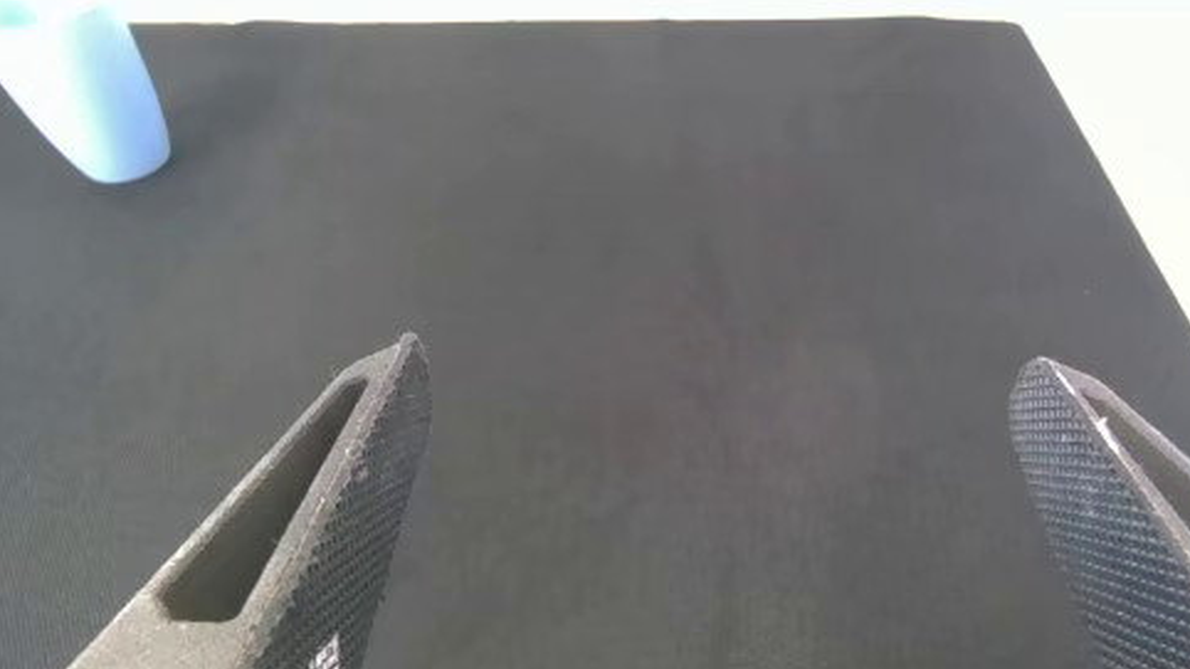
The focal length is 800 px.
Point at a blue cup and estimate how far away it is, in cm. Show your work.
Pixel: (70, 85)
Edges: (25, 115), (129, 28)
Size in pixels = √((129 - 25)² + (115 - 28)²) = 136 px
Real size ≈ 7.8 cm
Depth = focal length · real size / size in pixels = 800 · 7.8 / 136 = 45.9 cm
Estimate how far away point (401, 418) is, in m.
0.111
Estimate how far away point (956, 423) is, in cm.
36.0
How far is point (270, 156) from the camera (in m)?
0.516
